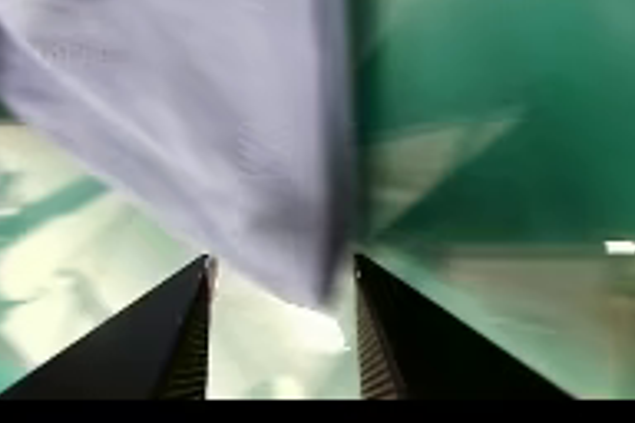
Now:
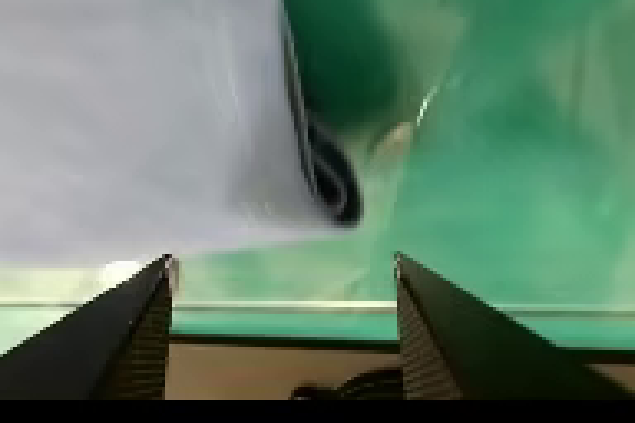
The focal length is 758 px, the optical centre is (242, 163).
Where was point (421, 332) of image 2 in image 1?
on the gripper
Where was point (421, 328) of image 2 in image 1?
on the gripper
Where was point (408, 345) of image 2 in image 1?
on the gripper
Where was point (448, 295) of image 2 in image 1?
on the gripper
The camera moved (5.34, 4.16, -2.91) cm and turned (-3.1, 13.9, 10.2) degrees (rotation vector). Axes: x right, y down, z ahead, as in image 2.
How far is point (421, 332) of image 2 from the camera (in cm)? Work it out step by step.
Match in image 1: it moves with the camera, so can't triangulate
Depth by eye ≈ 14.1 cm
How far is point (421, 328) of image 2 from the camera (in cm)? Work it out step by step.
Match in image 1: it moves with the camera, so can't triangulate
Depth by eye ≈ 14.1 cm
